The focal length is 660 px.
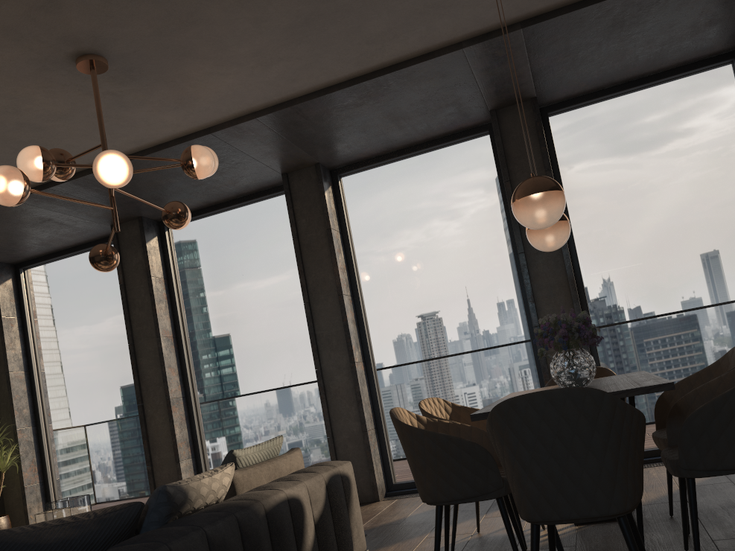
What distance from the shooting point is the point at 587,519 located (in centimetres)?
210

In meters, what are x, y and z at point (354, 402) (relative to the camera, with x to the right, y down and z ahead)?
(-0.12, 1.10, 5.64)

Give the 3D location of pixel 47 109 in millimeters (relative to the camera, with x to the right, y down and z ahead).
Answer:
(-2039, -1048, 4316)

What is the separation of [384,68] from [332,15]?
778mm

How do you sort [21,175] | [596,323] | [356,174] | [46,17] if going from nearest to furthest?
[21,175]
[46,17]
[596,323]
[356,174]

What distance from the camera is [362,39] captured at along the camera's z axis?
4.17 m

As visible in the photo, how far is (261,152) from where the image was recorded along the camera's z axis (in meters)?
5.50

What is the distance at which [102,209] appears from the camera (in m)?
6.14

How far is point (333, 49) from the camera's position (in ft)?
13.9

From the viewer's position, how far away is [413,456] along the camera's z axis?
2.87 metres

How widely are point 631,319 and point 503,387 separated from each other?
1160 mm

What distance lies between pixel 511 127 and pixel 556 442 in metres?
3.82

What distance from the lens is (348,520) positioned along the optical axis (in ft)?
10.9

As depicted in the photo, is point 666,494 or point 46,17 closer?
point 46,17

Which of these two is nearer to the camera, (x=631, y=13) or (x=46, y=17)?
(x=46, y=17)

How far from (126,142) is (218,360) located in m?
2.33

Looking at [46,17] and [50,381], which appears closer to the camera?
[46,17]

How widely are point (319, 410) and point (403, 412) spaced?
297 cm

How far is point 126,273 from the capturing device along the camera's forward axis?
655 cm

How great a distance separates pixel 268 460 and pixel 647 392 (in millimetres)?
1866

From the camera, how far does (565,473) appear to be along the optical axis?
210 centimetres

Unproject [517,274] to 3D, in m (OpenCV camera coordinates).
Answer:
(1.26, -0.01, 5.53)

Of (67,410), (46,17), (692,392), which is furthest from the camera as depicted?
(67,410)
